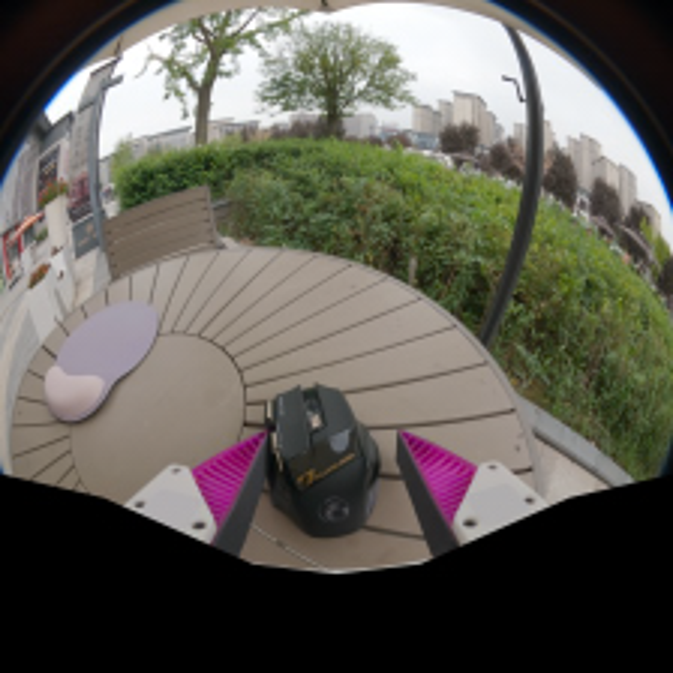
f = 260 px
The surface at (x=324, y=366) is 0.0 in above the table.
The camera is 8.0 in above the table.
